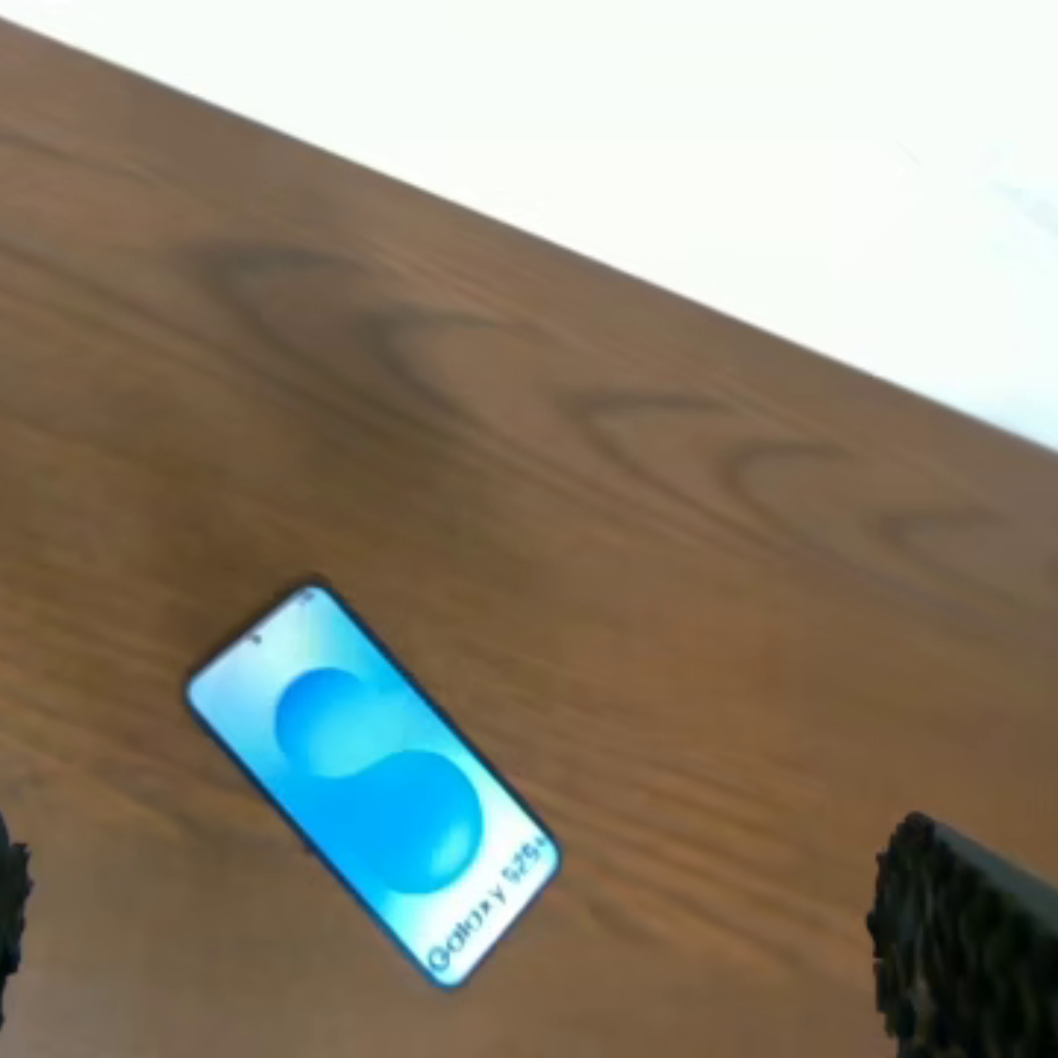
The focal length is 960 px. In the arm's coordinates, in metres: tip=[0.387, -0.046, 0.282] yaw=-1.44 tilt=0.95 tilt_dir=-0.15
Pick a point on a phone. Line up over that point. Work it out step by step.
Phone: pixel (310, 703)
Spot straight below the gripper: (157, 946)
Error right in the picture ≈ 0.046 m
Error up in the picture ≈ 0.090 m
Picture right, in the arm's axes = (cos(yaw), sin(yaw)) = (cos(-1.44), sin(-1.44)) = (0.130, -0.991)
Picture up, in the arm's axes = (-sin(yaw), cos(yaw)) = (0.991, 0.130)
Move = error right · picture right + error up · picture up = 0.046 · (0.130, -0.991) + 0.090 · (0.991, 0.130) = (0.095, -0.034) m
New position = tip + move = (0.387, -0.046) + (0.095, -0.034) = (0.482, -0.080) m
Distance to move = √(0.095² + (-0.034)²) = 0.101 m
Lined up before the move (within 0.02 m)? 0.101 ≥ 0.02, so no
